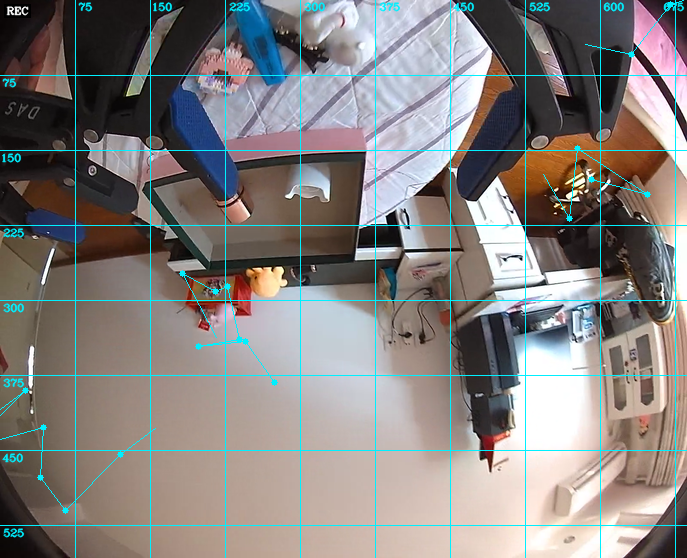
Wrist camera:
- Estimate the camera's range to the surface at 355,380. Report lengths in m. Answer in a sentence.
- The surface at 355,380 sits 1.32 m from the camera.
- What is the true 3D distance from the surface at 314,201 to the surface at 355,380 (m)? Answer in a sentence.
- Taking depth into account, the surface at 314,201 and the surface at 355,380 are 1.14 m apart.
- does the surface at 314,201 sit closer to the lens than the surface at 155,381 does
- Yes.
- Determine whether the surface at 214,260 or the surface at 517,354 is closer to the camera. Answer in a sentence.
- The nearer to the camera, of the surface at 214,260 and the surface at 517,354, is the surface at 214,260.
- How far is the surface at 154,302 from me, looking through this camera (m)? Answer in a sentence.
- The depth of the surface at 154,302 is 1.44 m.
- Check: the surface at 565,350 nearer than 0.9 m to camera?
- No.
